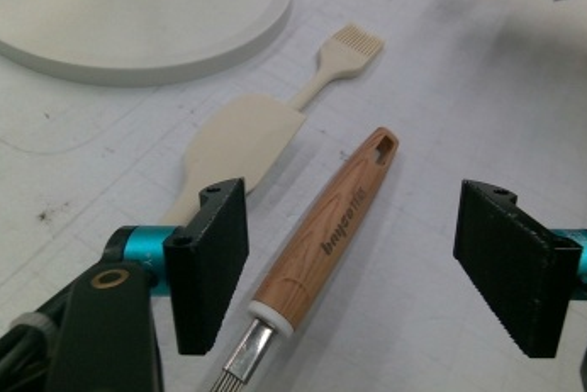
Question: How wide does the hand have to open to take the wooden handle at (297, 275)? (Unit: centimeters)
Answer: The wooden handle at (297, 275): about 2.2 cm.

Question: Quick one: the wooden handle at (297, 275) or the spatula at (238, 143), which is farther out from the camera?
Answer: The spatula, by depth.

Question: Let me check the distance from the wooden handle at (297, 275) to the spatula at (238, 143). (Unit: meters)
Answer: It's about 0.073 m.

